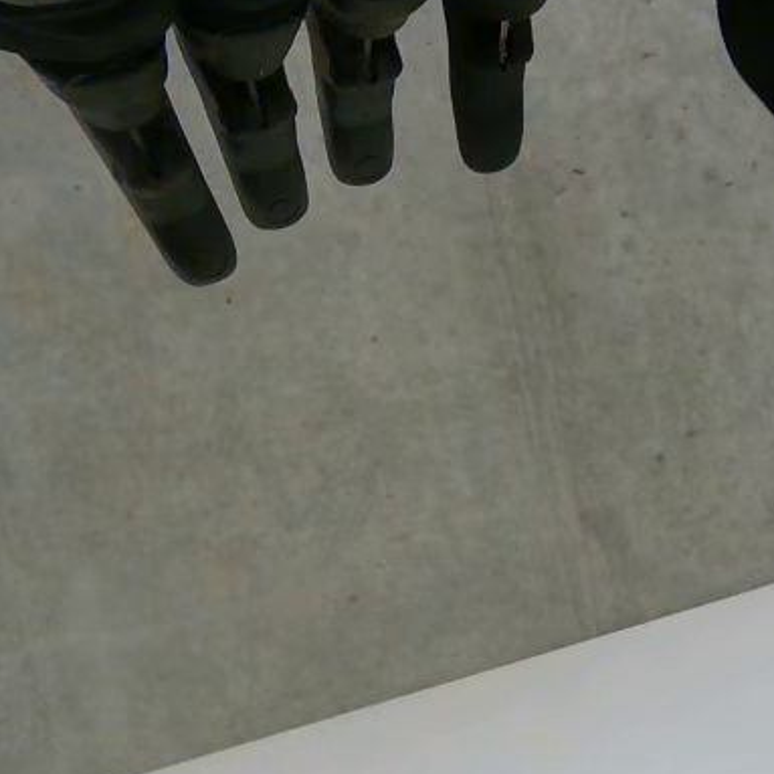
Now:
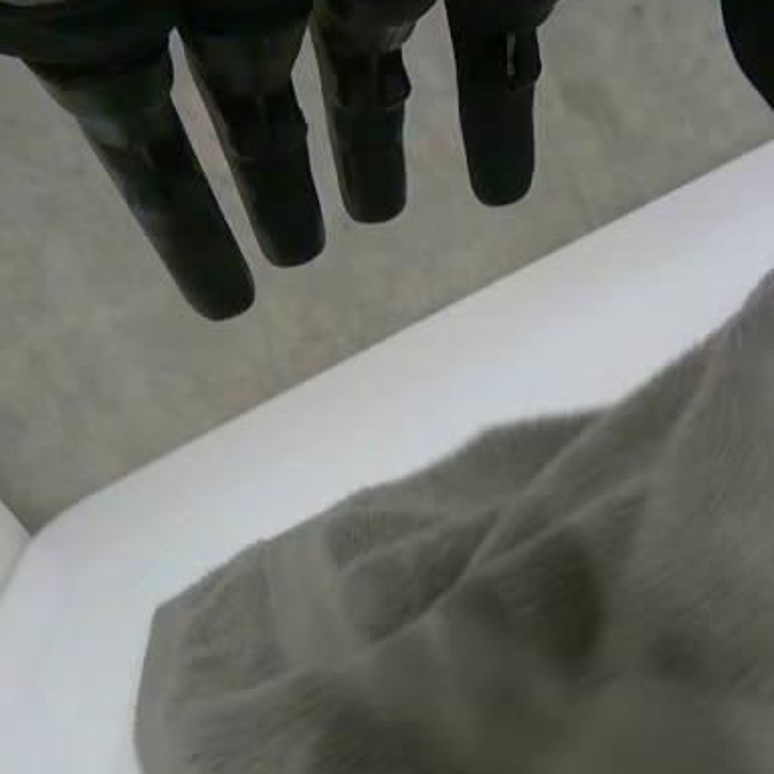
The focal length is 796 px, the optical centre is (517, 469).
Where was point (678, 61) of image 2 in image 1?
[689, 503]
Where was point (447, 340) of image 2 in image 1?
[416, 736]
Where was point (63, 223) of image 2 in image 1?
[98, 554]
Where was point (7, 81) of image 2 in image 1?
[92, 435]
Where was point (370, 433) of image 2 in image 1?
out of view
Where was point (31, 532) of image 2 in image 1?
out of view
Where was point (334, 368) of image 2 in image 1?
[307, 728]
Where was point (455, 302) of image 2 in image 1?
[440, 683]
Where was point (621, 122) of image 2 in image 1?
[629, 547]
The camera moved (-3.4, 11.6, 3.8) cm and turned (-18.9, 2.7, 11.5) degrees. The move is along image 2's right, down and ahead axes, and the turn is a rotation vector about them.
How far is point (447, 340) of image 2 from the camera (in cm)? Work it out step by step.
In image 1: (416, 736)
Lens distortion: small
With the camera's turn undone = (416, 736) rotated by (18.9, -2.7, -11.5) degrees = (411, 484)
Shift in y = 484 − 340 = 144 px
Pixels from centre = 484 − 469 = 15 px
Depth = (focal length × move down − pixels from centre × move ahead) / shift = (796 × 11.6 − 15 × 3.8) / 144 = (9233.6 − 57) / 144 = 9176.6 / 144 = 63.7 cm
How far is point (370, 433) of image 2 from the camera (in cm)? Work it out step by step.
In image 1: out of view, so can't triangulate
Depth by eye ≈ 53.0 cm
